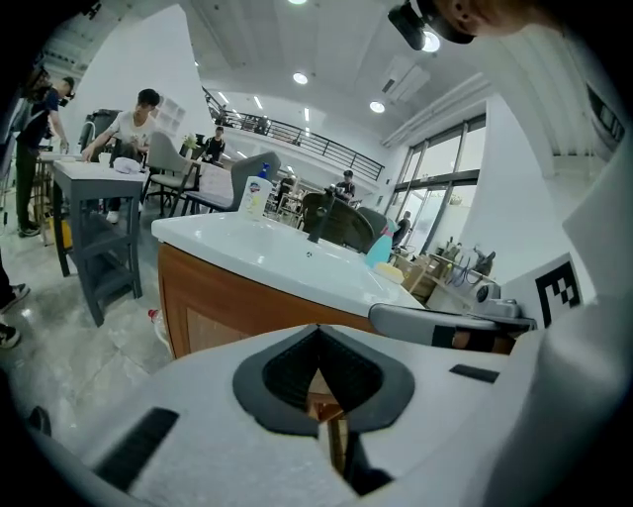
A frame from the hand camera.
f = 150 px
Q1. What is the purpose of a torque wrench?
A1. A torque wrench is used to tighten a fastener, such as a bolt or nut, to a specified torque.

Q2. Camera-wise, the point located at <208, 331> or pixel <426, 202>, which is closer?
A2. the point located at <208, 331>

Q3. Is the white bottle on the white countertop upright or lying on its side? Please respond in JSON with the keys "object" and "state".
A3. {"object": "white bottle", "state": "upright"}

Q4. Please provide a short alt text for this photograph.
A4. A wide-angle gripper view shows a white-topped counter in a bright, busy indoor space with several people in the background.

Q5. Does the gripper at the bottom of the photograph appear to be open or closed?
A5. The gripper's dark jaws appear to meet at their far tips, so it looks closed.

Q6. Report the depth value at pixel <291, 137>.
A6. ~5.02 meters

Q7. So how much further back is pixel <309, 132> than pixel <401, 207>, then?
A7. ~0.70 meters

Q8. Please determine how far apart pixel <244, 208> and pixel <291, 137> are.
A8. ~6.32 meters

